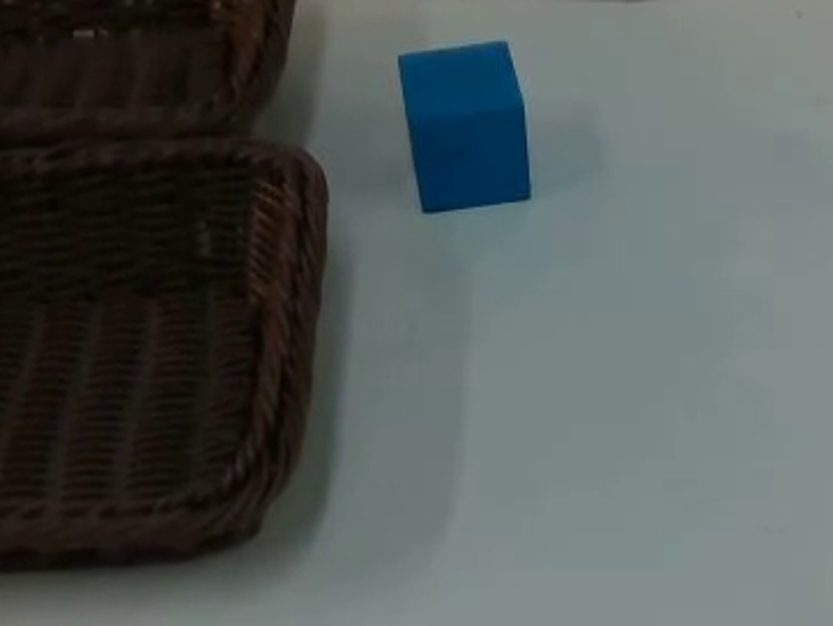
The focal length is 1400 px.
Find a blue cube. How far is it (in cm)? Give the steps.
Location: (463, 93)
Endpoints: (456, 49), (479, 207)
Span in the image = sqrt((479 - 456)^2 + (207 - 49)^2) = 160 px
True span: about 6.6 cm
Distance from the camera = focal length * true span / span in the image = 1400 * 6.6 / 160 = 57.8 cm
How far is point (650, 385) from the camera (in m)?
0.544
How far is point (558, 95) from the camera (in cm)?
67.4
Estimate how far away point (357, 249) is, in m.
0.605
